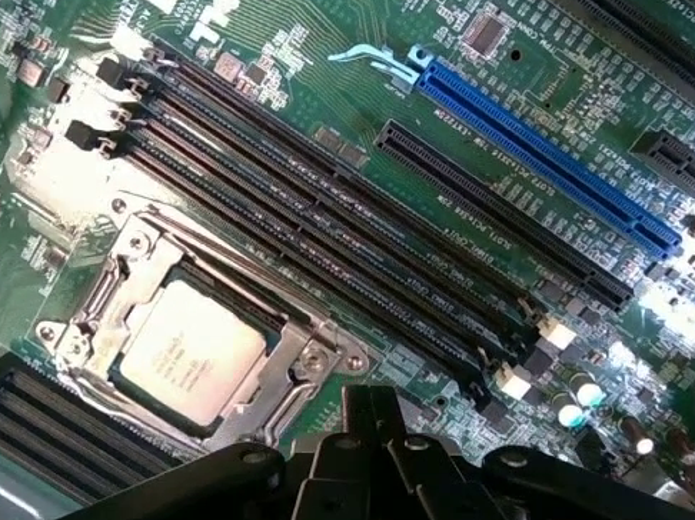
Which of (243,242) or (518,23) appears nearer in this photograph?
(518,23)

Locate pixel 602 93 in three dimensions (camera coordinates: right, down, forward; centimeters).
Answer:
(7.4, -4.8, 16.4)

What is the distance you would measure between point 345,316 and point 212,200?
57 millimetres

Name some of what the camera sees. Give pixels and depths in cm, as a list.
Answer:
- green motherboard [298, 45]: 16.5 cm
- small square cpu [188, 355]: 18.5 cm
- metal-framed socket [96, 316]: 18.6 cm

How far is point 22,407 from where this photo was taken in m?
0.199

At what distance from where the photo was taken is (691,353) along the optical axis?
7.22 inches

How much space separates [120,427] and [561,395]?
154mm

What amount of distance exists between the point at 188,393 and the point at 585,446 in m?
0.135

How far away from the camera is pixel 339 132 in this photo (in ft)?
0.560

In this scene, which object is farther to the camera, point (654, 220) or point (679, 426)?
point (679, 426)

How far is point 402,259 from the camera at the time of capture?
17.5 cm

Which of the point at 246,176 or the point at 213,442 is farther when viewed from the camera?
the point at 213,442

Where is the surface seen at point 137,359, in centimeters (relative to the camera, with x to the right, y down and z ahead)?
(-7.1, 3.4, 18.7)

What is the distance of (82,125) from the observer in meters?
0.156

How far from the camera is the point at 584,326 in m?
0.182

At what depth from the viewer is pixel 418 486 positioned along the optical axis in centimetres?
9.3

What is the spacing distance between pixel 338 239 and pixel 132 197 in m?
0.068

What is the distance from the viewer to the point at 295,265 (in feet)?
0.583
